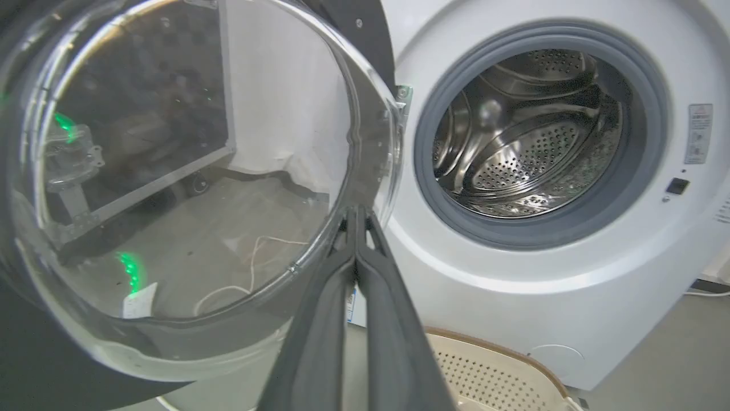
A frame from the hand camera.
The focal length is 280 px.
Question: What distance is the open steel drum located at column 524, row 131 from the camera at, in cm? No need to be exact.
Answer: 71

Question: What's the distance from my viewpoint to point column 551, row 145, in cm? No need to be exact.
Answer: 71

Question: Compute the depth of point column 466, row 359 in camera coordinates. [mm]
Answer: 514

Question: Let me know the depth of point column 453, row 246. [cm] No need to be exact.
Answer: 50

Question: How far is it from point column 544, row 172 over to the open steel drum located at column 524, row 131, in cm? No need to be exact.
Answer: 12

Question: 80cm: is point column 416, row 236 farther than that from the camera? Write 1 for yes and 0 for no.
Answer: 0

